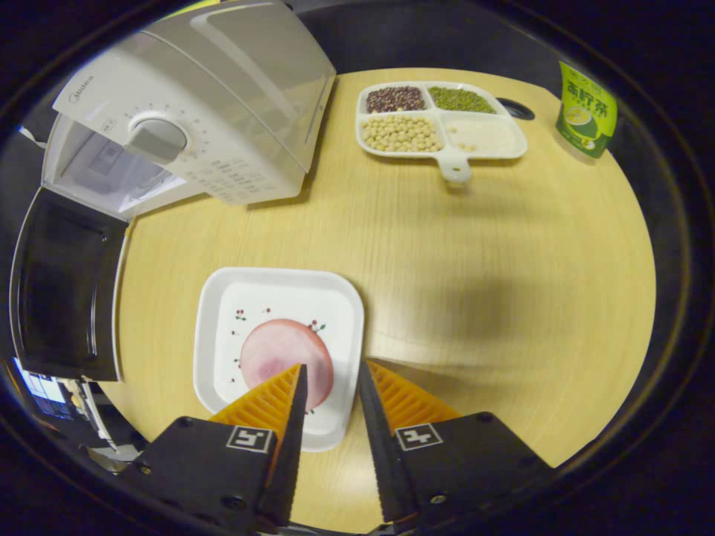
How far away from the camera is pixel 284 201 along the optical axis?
0.686ft

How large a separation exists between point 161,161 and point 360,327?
0.17 metres

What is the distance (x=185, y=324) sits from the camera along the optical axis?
20.7cm

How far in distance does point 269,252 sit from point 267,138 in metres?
0.11

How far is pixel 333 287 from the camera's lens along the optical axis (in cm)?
16.7

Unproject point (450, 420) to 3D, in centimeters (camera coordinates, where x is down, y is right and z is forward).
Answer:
(6.6, 3.9, 7.0)

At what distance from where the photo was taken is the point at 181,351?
200mm

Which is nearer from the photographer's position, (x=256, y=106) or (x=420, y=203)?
(x=256, y=106)

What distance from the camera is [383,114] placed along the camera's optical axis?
0.19 m

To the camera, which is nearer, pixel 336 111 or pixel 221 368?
pixel 221 368

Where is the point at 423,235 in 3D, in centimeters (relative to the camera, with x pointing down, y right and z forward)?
(-2.7, 4.9, 17.0)

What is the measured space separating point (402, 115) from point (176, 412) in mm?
473

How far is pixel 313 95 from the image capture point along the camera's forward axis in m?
0.19

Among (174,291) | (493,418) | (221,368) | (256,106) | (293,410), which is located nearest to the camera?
(493,418)

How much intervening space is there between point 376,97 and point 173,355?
42.0 centimetres

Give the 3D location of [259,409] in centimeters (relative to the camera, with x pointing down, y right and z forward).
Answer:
(7.3, -4.1, 8.3)

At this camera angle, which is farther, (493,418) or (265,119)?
(265,119)

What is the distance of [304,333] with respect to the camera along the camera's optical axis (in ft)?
0.53

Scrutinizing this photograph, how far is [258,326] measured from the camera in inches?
6.75

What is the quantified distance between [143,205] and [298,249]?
0.30 metres

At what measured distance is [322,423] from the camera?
0.14 m

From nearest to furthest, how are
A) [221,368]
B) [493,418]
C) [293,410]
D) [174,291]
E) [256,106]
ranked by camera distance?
1. [493,418]
2. [293,410]
3. [256,106]
4. [221,368]
5. [174,291]

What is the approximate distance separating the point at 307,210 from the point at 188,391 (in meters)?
0.26
